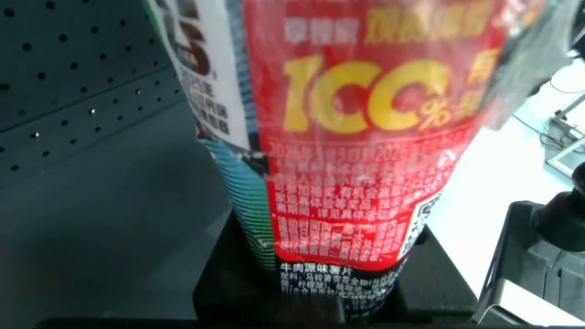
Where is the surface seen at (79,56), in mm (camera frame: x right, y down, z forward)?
(-183, -95, 248)

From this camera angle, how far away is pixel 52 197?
27.2 centimetres

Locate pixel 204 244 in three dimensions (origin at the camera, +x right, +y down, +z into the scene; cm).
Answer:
(-8.6, 7.2, 28.4)

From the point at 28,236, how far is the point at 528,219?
2.421 ft

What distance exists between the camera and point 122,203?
288mm

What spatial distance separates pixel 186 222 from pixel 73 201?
4.09 inches

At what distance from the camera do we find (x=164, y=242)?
278mm

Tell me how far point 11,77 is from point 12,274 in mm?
152

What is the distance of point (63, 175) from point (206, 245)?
0.16 meters

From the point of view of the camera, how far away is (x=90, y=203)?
0.917ft

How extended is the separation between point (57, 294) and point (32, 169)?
0.396 ft

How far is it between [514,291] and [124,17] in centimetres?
61.5

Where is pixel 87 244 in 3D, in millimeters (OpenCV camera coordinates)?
(-182, 66, 259)

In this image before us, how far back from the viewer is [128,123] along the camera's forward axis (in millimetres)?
333

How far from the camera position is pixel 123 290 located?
0.808 feet

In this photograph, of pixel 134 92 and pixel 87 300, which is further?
pixel 134 92

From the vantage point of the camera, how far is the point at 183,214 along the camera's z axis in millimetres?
298

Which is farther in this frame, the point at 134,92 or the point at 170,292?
the point at 134,92

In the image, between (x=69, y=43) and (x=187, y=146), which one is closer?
(x=69, y=43)

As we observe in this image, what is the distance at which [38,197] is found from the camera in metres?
0.27

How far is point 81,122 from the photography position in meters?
0.29
